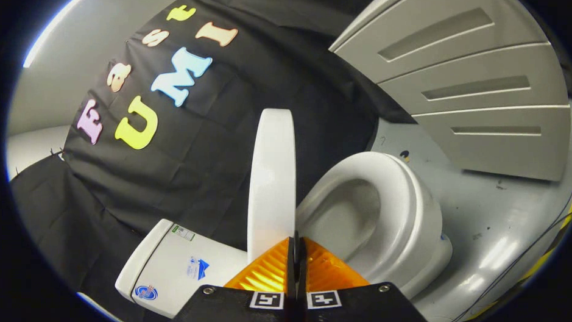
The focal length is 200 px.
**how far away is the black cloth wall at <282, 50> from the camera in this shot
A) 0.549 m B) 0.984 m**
B)

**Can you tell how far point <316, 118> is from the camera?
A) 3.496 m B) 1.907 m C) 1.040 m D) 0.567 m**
C)

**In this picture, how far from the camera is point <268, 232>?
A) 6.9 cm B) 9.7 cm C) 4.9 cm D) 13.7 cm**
D)

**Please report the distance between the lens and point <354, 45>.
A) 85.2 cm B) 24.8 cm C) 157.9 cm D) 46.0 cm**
B)

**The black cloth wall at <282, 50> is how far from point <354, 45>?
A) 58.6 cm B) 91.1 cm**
B)

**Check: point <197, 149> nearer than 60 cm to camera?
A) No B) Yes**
A)

